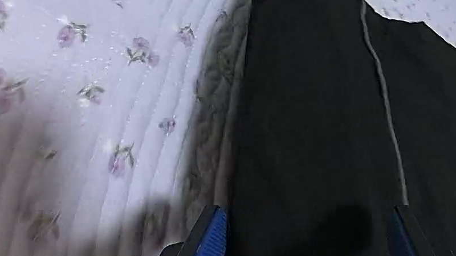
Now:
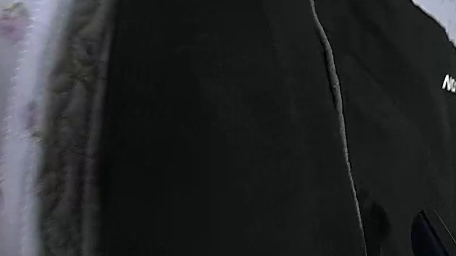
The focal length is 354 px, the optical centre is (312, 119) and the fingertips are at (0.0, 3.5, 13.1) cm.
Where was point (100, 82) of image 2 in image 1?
[235, 80]
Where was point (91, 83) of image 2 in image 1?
[230, 79]
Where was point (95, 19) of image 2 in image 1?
[231, 43]
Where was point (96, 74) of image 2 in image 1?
[233, 75]
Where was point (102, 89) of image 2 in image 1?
[237, 83]
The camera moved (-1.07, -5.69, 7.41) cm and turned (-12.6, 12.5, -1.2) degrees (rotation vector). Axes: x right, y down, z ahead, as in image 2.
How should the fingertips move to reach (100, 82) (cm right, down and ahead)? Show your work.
Match in image 1: (235, 80)
Lens distortion: large, but it has little effect on this depth
Corrected for the turn = (235, 80) rotated by (12.6, -12.5, 1.2) degrees = (143, -12)
Parallax in y = -12 - 82 = -94 px
Pixels from centre = -12 - 119 = -131 px
Depth = (focal length * move down - pixels from centre * move ahead) / parallax = (354 * (-5.69) - (-131) * 7.41) / (-94) = (-2014.26 - (-970.71)) / (-94) = -1043.55 / (-94) = 11.1 cm
Right of the camera ~ -7.7 cm
Down from the camera ~ -1.3 cm
Offset = (right, down, depth) - fingertips = (-7.7, -1.3, 11.1) - (0.0, 3.5, 13.1) = (-7.7, -4.8, -2.0) cm
Between the fingers? no
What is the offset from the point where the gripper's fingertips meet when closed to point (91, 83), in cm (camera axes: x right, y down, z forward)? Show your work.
Match in image 1: (230, 79)
Lens distortion: large, but it has little effect on this depth
Corrected for the turn = (230, 79) rotated by (12.6, -12.5, 1.2) degrees = (137, -13)
Parallax in y = -13 - 83 = -96 px
Pixels from centre = -13 - 119 = -132 px
Depth = (focal length * move down - pixels from centre * move ahead) / parallax = (354 * (-5.69) - (-132) * 7.41) / (-96) = (-2014.26 - (-978.12)) / (-96) = -1036.14 / (-96) = 10.8 cm
Right of the camera ~ -7.9 cm
Down from the camera ~ -1.3 cm
Offset = (right, down, depth) - fingertips = (-7.9, -1.3, 10.8) - (0.0, 3.5, 13.1) = (-7.9, -4.8, -2.3) cm
Between the fingers? no
